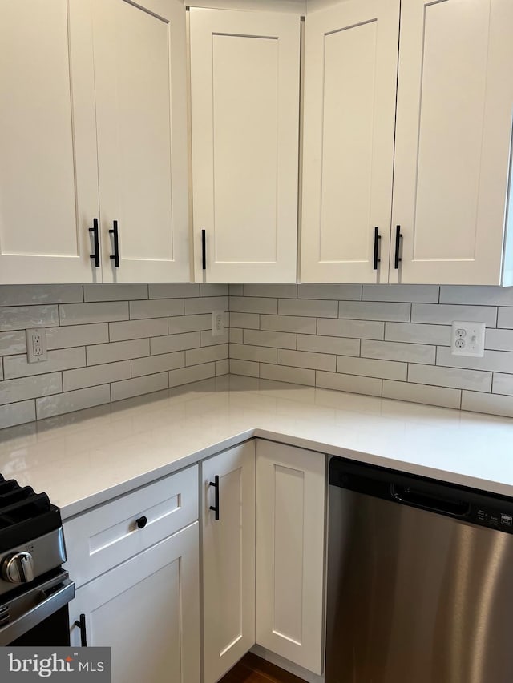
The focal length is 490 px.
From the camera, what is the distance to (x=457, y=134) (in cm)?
144

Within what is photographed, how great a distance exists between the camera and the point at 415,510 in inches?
52.0

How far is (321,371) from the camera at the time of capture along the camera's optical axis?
2131 mm

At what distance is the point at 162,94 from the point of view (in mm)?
1584

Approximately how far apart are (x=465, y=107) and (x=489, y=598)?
1.33m

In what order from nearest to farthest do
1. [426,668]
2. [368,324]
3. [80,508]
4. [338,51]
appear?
[80,508] < [426,668] < [338,51] < [368,324]

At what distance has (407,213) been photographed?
1.54 meters

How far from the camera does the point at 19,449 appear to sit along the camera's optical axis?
1387mm

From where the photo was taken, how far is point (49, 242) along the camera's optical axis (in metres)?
1.31

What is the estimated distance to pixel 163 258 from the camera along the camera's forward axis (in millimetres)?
1651

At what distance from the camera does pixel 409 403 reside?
190 centimetres

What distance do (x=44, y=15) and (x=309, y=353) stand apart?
4.86ft

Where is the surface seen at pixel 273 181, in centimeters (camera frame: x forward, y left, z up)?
(174, -6, 57)

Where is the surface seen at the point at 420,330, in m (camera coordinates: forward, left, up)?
(1.85, -0.62, 0.04)

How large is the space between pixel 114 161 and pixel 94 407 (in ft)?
2.87

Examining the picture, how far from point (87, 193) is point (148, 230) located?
24 cm

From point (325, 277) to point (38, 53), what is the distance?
106cm

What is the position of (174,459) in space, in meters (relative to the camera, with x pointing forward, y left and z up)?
(1.32, 0.22, -0.32)

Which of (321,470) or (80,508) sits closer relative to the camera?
(80,508)

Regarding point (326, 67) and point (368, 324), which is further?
point (368, 324)

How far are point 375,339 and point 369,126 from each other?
79cm

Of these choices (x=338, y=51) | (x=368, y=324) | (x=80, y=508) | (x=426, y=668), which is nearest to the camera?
(x=80, y=508)
